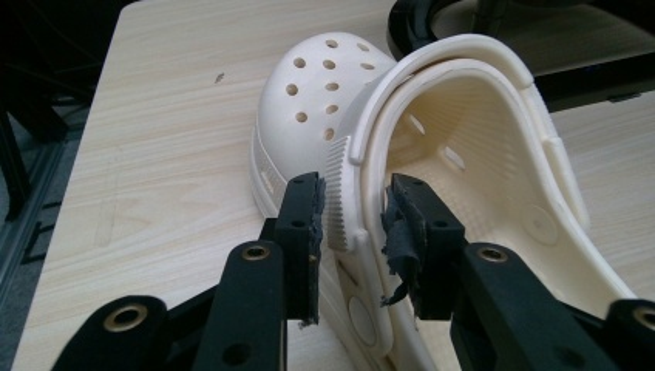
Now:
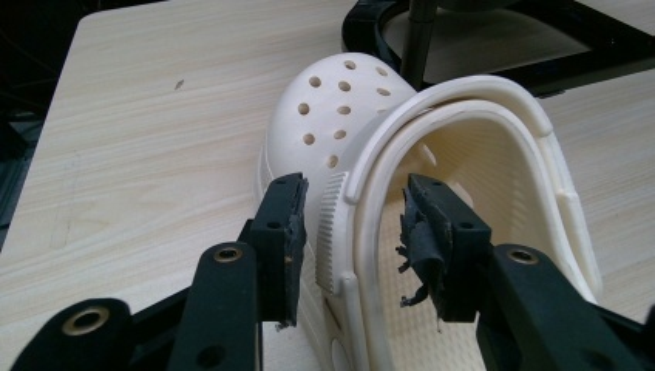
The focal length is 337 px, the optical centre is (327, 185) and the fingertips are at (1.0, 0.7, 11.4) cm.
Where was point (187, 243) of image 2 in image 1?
[228, 246]
